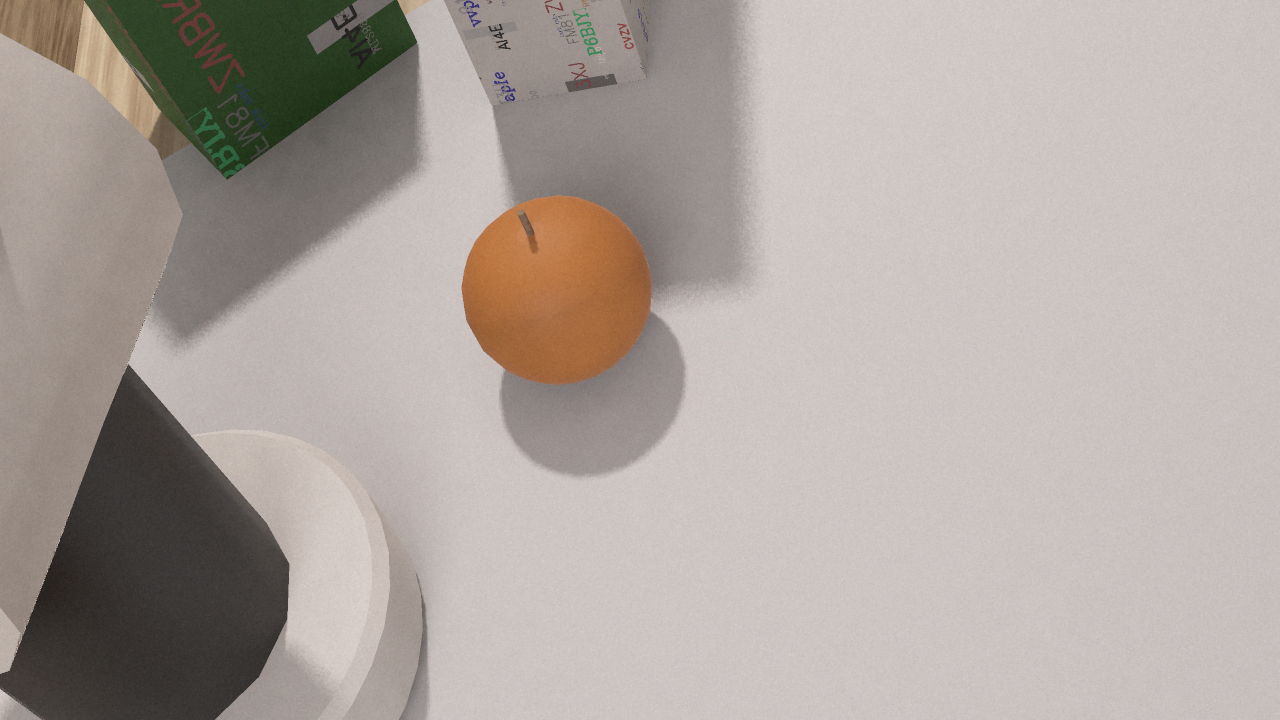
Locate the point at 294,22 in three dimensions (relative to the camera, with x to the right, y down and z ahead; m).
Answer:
(-0.138, -0.135, 0.608)

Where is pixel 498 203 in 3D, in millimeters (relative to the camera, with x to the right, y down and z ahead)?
(-54, -60, 581)

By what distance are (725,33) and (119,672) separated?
0.340 metres

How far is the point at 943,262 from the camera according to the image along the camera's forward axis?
51.1cm

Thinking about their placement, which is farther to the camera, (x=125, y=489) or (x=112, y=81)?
(x=112, y=81)

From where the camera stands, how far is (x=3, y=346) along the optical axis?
32.1cm

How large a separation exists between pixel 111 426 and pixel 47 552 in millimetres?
45

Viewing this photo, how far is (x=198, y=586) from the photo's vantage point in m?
0.409

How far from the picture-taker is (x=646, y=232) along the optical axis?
1.814 ft

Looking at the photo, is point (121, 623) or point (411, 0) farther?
point (411, 0)

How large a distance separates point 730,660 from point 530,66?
0.263m

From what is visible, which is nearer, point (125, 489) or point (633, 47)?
point (125, 489)

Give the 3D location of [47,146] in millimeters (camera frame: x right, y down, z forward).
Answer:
(-133, -48, 343)

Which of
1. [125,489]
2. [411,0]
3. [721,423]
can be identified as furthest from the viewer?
[411,0]

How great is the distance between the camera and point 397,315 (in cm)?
56.0

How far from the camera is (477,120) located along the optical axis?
0.613 m

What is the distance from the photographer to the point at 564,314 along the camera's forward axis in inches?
18.80

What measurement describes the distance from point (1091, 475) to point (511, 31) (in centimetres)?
27.7

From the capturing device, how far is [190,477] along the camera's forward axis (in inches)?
16.07

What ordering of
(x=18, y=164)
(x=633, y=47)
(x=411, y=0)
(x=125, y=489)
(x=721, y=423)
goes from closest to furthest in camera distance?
(x=18, y=164) → (x=125, y=489) → (x=721, y=423) → (x=633, y=47) → (x=411, y=0)

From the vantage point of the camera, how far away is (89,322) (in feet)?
1.133

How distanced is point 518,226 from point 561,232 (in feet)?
0.050

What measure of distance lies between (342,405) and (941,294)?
8.33 inches
